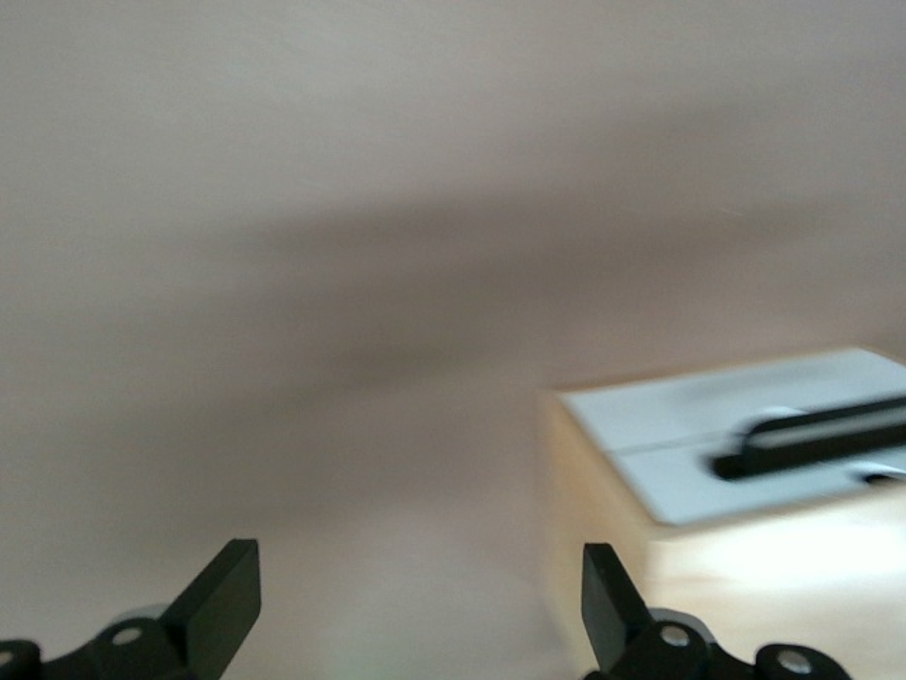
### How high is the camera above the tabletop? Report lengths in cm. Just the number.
43.3

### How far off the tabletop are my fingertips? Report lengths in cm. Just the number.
30.6

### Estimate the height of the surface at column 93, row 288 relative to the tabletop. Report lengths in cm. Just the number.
0.0

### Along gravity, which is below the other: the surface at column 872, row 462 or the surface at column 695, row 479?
surface at column 695, row 479

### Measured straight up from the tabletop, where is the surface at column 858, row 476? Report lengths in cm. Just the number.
18.1

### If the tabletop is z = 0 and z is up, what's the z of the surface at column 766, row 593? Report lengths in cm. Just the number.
20.5

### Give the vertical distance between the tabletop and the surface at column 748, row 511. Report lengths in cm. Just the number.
19.1

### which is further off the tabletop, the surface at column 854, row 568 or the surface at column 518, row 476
surface at column 854, row 568

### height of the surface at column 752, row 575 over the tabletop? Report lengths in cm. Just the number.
20.4

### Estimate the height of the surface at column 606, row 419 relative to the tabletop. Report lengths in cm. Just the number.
5.1

